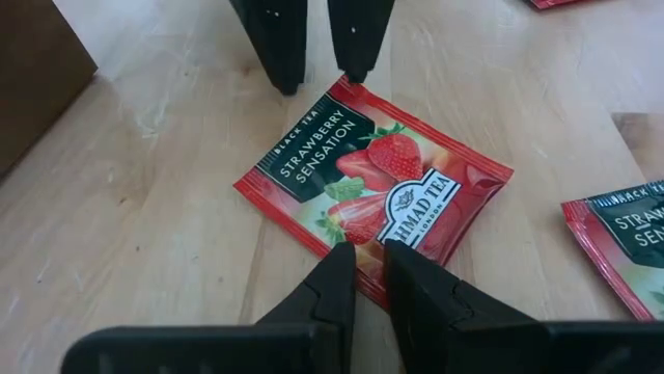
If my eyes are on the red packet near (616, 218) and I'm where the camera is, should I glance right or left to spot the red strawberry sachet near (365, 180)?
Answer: Left
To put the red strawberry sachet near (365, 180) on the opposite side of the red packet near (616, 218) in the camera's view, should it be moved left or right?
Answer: Right
